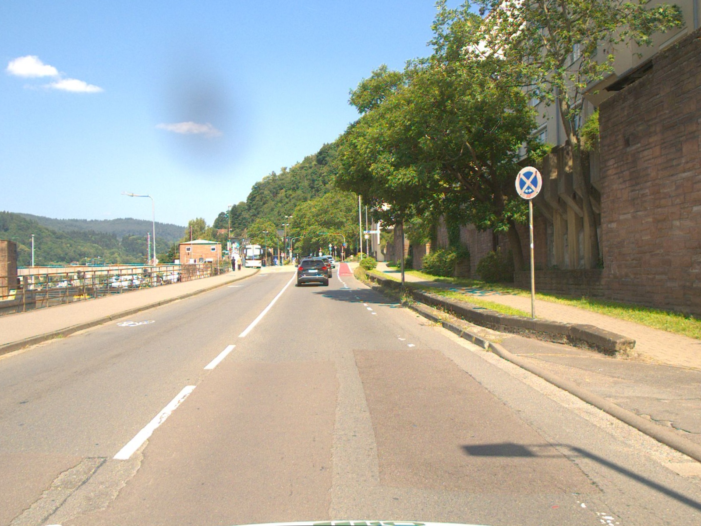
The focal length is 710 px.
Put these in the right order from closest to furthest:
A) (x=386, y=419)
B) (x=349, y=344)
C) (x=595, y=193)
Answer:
(x=386, y=419), (x=349, y=344), (x=595, y=193)

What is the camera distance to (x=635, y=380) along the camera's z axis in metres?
8.89

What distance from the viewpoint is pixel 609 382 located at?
8.76 metres

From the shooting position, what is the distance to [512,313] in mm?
15587

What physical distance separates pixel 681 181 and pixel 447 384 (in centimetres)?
902

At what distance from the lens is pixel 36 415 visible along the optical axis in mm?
7224

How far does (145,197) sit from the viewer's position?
4228cm

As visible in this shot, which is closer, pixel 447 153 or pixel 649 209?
pixel 649 209

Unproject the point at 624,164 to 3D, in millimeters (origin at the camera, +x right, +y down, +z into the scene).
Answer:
(6772, -2330, 17696)

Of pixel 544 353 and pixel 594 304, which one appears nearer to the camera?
pixel 544 353

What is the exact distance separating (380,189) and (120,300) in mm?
10825

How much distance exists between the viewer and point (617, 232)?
1817cm

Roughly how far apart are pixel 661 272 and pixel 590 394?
908 cm

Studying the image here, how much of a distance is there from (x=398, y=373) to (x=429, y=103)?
47.5 feet

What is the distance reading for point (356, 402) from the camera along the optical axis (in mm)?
7703

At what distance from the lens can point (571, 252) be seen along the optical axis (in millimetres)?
24090

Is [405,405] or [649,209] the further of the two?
[649,209]

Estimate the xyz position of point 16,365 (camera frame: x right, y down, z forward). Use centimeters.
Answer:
(-550, 162, 1154)

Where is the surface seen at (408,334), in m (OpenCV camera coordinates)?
(1.23, 1.43, 14.91)

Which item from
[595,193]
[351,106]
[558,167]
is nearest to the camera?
[595,193]

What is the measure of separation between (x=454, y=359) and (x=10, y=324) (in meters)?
11.9

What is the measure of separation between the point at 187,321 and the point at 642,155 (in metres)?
12.1

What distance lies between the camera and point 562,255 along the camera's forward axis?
24940mm
